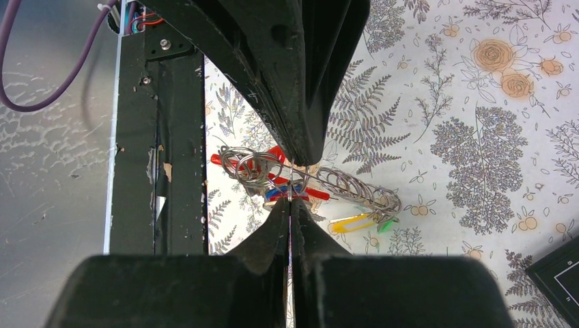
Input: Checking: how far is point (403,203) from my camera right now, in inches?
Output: The distance from the camera to point (403,203) is 11.8 inches.
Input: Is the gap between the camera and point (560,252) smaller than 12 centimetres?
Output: No.
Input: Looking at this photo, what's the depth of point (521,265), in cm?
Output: The depth of point (521,265) is 26.9 centimetres.
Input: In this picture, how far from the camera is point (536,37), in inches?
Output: From the lens, point (536,37) is about 12.3 inches away.
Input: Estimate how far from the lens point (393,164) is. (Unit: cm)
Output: Seen from the camera, point (393,164) lies at a depth of 31.1 centimetres.
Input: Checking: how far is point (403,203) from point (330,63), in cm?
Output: Point (403,203) and point (330,63) are 20.8 centimetres apart.
